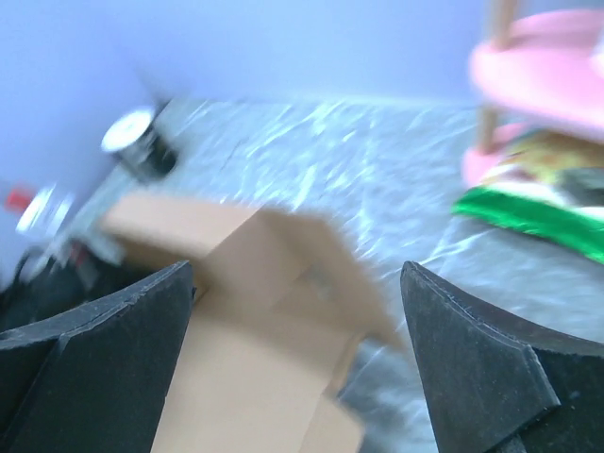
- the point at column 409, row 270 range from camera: 14 centimetres
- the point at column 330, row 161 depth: 65 centimetres
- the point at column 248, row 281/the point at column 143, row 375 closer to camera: the point at column 143, row 375
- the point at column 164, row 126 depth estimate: 86 centimetres
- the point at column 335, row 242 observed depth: 25 centimetres
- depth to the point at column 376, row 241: 54 centimetres
